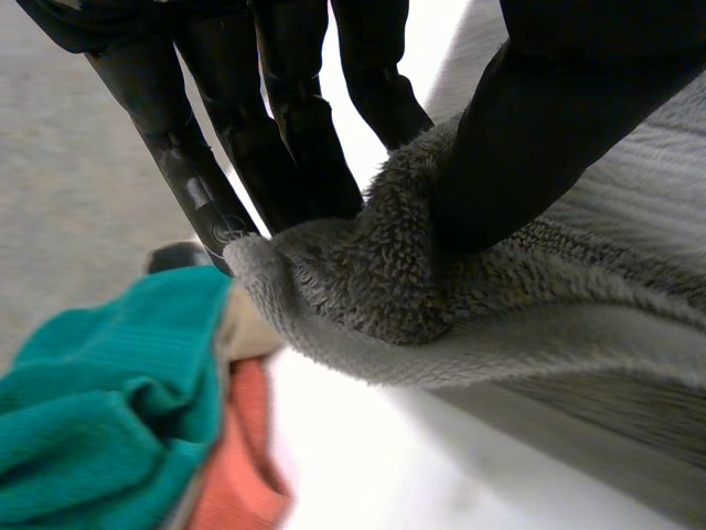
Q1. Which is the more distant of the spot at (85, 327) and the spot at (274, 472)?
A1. the spot at (85, 327)

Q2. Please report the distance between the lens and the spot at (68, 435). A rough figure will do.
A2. 0.24 m

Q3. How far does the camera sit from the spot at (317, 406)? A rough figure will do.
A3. 0.27 m

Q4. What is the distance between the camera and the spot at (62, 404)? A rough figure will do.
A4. 0.24 m

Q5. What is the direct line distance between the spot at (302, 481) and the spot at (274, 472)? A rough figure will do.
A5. 0.03 m

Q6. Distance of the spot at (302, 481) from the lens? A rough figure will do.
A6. 0.25 m

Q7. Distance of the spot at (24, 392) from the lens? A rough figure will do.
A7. 0.27 m

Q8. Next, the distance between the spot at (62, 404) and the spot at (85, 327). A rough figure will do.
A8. 0.15 m

